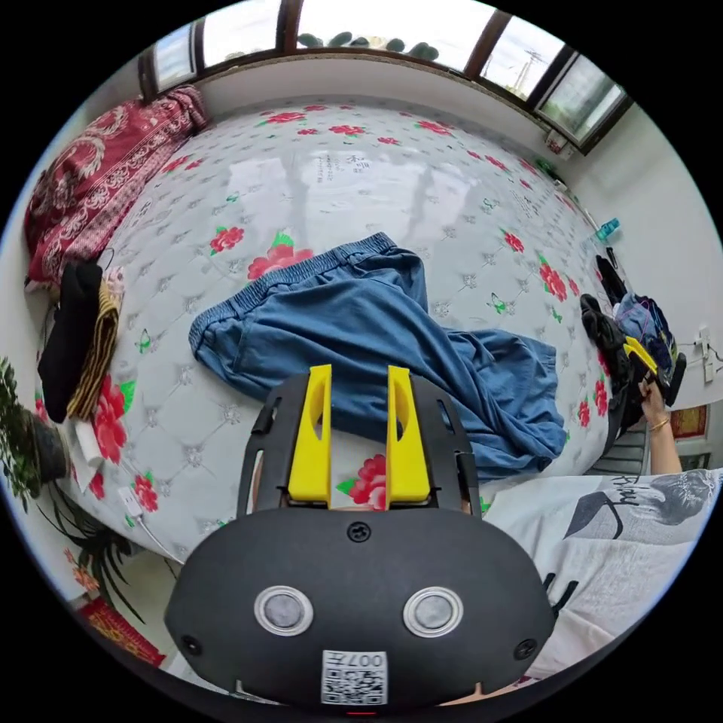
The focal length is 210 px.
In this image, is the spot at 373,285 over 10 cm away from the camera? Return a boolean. true
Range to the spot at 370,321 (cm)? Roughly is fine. Approximately 25 cm.
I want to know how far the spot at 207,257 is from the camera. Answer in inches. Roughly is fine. About 12 in from the camera.
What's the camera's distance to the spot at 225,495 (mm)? Looks like 239 mm.
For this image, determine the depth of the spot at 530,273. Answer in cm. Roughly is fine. Depth: 40 cm.
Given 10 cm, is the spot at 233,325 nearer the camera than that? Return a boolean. false
